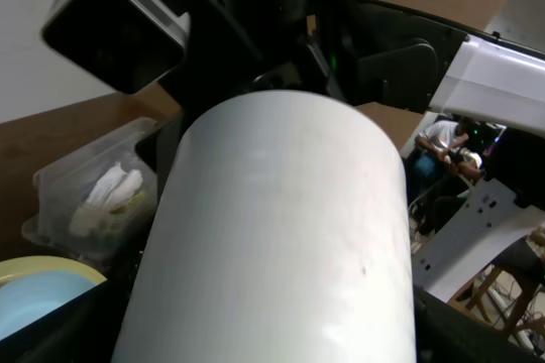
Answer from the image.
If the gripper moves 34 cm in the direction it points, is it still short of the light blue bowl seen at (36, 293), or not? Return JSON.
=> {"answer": false}
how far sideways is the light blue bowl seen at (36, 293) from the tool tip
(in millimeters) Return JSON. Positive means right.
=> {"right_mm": -261}
